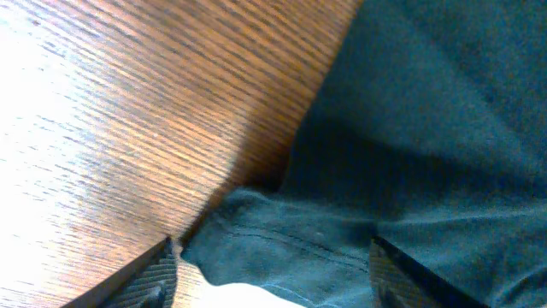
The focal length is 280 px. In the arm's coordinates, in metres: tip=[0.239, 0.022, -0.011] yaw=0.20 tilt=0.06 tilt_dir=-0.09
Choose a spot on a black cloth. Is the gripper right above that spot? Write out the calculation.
Black cloth: pixel (416, 170)
Where the gripper would land: (271, 251)
Offset right in the picture ≈ 0.044 m
Offset up in the picture ≈ 0.031 m
Picture right, in the arm's axes = (cos(yaw), sin(yaw)) = (cos(0.20), sin(0.20)) = (0.980, 0.199)
Picture up, in the arm's axes = (-sin(yaw), cos(yaw)) = (-0.199, 0.980)
Move = offset right × picture right + offset up × picture up = 0.044 × (0.980, 0.199) + 0.031 × (-0.199, 0.980) = (0.037, 0.039) m
Target = tip + move = (0.239, 0.022) + (0.037, 0.039) = (0.276, 0.061) m
Distance to move = √(0.037² + 0.039²) = 0.054 m
Lined up (within 0.02 m)? 0.054 ≥ 0.02, so no
